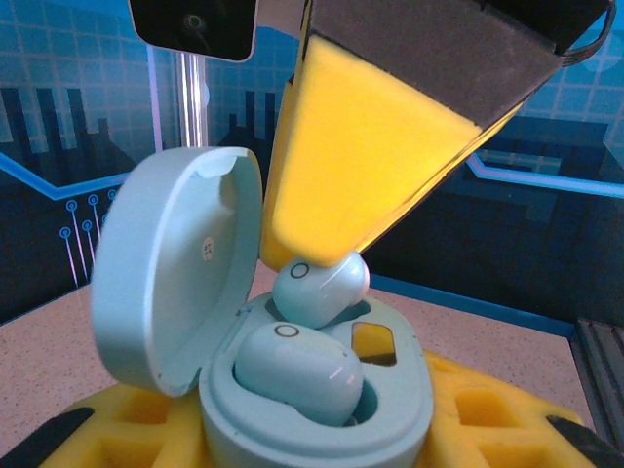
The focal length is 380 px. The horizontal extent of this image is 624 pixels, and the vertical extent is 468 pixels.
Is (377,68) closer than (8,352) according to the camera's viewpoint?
Yes

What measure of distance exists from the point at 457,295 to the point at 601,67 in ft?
1.258

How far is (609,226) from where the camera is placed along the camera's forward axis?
0.530m

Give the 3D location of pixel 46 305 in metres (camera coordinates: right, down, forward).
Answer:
(-0.386, 0.105, 0.546)

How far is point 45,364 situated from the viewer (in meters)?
0.438

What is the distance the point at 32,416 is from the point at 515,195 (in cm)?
66.0

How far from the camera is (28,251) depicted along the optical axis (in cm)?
53.8

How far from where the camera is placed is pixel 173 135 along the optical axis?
73.9 centimetres

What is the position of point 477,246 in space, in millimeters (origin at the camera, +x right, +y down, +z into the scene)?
(269, 21, 616)

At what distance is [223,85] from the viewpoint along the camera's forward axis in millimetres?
717

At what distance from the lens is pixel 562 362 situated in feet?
1.605

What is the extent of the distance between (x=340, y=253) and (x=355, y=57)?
35 millimetres

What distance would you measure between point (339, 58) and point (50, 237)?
639mm

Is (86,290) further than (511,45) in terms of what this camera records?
Yes

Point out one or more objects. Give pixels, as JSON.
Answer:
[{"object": "lid", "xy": [167, 264]}, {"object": "light blue charging case", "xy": [312, 420]}]

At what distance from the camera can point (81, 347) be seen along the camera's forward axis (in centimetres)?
46.8

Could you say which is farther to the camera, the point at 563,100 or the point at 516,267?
the point at 516,267

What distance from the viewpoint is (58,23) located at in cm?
51.2
